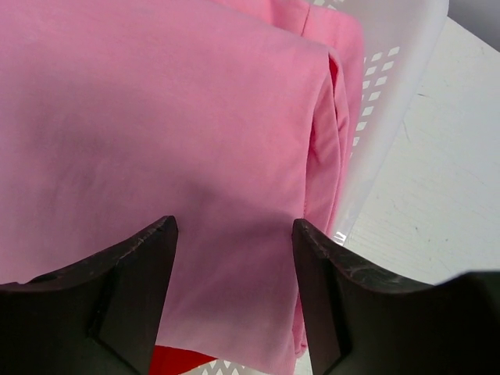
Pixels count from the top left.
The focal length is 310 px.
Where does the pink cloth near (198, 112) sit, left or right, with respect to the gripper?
Left

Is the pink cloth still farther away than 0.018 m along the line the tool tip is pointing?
Yes

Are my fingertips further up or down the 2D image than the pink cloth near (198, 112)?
Down

